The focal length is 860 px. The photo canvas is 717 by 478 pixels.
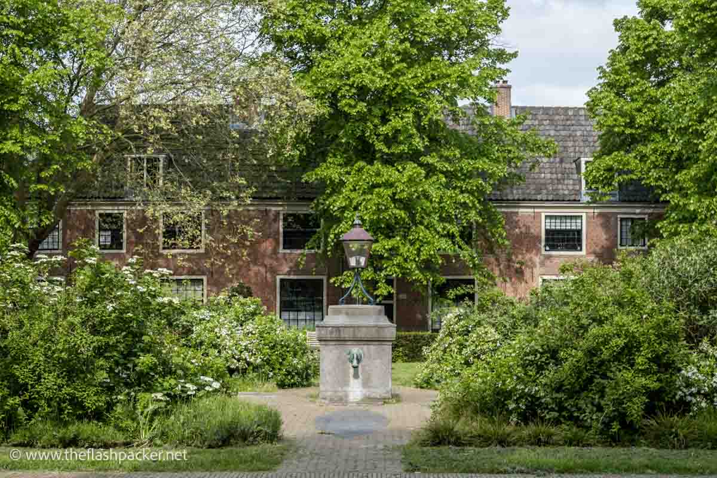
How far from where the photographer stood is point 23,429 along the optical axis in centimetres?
1127

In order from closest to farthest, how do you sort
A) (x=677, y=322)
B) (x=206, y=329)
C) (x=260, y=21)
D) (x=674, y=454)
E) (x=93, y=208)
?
(x=674, y=454)
(x=677, y=322)
(x=206, y=329)
(x=260, y=21)
(x=93, y=208)

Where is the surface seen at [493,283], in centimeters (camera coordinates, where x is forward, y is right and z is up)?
(3103, 488, -161)

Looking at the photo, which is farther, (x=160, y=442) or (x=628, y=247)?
(x=628, y=247)

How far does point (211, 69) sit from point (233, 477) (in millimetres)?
17178

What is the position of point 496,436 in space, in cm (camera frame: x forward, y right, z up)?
(1127, 181, -259)

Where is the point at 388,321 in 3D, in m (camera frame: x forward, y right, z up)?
(16.28, 0.56, -1.57)

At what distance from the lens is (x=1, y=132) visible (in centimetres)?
2189

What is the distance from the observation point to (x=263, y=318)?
20.7 m

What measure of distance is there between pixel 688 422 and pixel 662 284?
4.43 metres

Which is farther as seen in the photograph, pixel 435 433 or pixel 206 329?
pixel 206 329

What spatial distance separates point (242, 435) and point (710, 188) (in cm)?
2070

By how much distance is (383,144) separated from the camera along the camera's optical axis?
1070 inches

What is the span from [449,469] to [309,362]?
11169mm

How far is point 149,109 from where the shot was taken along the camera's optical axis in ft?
76.1

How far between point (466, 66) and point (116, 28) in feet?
35.9

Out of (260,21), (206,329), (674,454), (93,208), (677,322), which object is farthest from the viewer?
(93,208)

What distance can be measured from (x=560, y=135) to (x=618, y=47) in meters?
5.27

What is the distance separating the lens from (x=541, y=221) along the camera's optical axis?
3428cm

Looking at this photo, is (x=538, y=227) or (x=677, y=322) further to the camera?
(x=538, y=227)

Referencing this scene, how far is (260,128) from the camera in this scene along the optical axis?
25.7 meters

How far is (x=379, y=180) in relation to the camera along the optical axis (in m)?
26.7

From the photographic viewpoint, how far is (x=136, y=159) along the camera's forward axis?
26062 mm
